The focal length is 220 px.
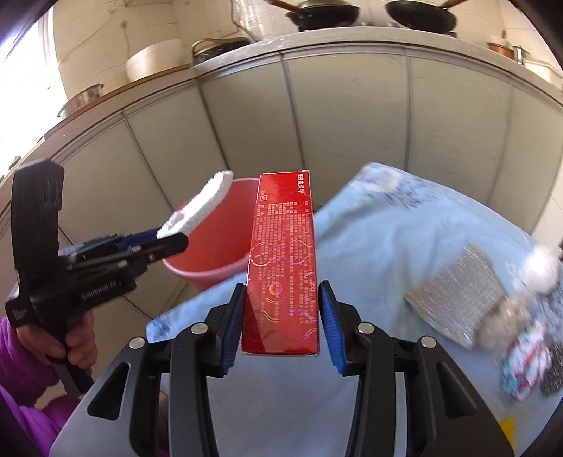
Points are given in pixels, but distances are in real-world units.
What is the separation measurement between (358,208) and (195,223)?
208 mm

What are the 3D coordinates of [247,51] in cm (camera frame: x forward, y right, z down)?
(54.1, -12.2, -62.2)

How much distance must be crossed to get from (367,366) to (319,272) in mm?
179

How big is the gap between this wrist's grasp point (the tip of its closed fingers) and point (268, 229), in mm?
42

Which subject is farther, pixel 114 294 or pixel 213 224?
pixel 213 224

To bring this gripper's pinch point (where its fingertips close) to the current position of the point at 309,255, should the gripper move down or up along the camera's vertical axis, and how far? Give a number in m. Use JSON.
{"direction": "up", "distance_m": 0.023}

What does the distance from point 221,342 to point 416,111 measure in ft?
2.465

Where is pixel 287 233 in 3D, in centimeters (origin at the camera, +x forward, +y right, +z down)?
(13.7, 0.3, 0.1)

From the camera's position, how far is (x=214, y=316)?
88 mm

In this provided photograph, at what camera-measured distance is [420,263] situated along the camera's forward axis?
0.210 metres

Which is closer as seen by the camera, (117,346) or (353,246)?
(353,246)

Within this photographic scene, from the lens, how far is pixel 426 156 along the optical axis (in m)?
0.595

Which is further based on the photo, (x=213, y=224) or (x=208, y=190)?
(x=213, y=224)

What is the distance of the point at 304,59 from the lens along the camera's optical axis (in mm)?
527

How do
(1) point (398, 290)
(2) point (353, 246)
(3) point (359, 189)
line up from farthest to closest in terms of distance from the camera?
(3) point (359, 189) → (2) point (353, 246) → (1) point (398, 290)

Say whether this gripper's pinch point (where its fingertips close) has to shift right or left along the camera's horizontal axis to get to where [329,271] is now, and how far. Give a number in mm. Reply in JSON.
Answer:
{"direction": "right", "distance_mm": 51}

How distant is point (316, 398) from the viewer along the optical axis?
141 millimetres

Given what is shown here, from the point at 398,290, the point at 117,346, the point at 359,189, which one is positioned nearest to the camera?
the point at 398,290

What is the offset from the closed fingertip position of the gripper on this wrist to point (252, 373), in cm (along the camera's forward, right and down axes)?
(3.8, -2.9, 9.3)

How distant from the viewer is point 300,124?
2.345ft

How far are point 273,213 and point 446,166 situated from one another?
757 millimetres

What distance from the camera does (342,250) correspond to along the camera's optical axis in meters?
0.250

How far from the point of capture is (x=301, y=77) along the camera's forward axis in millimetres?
579

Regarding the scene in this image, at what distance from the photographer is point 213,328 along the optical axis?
0.263ft

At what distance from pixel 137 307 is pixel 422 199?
86.2 cm

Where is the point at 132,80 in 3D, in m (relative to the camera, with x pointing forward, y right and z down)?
(0.710, -0.791, -0.798)

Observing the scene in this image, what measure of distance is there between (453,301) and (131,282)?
28.7 cm
